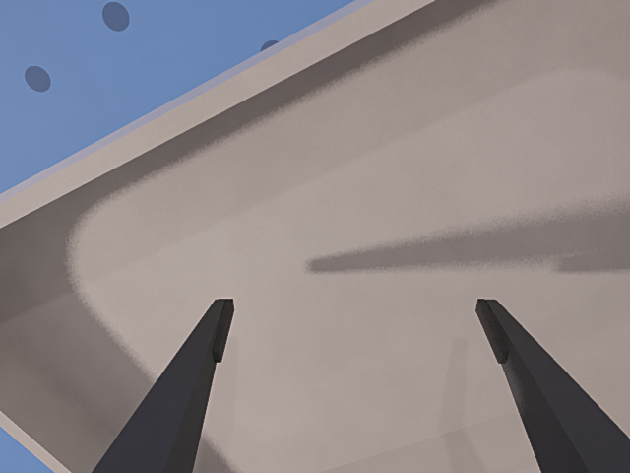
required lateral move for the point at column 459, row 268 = right
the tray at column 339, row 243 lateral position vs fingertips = left 0.2 inches
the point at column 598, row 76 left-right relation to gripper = right
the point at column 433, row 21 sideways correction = right 0.7 inches
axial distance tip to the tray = 0.6 inches
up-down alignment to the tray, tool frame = up 0.5 inches
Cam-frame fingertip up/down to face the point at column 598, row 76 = up
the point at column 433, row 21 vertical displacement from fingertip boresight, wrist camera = up 3.2 inches
